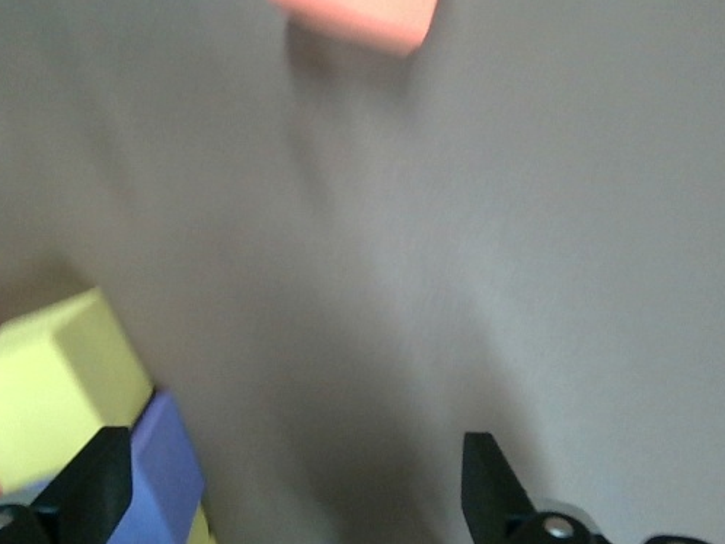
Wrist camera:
the yellow cube at [45, 380] / point [446, 218] distance (meters) = 0.204
point [53, 301] vs the yellow cube at [45, 380] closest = yellow cube at [45, 380]
which farther point [88, 437] vs point [248, 490] = point [248, 490]
proximity winner point [303, 3] vs point [325, 281] = point [303, 3]
spatial distance point [53, 301] to point [248, 490] (meters) = 0.154
estimated depth of point [350, 146] (meters) = 0.279
point [325, 281] to point [303, 3] straight line (meters) = 0.139
point [446, 218] camera depth (meters) = 0.292
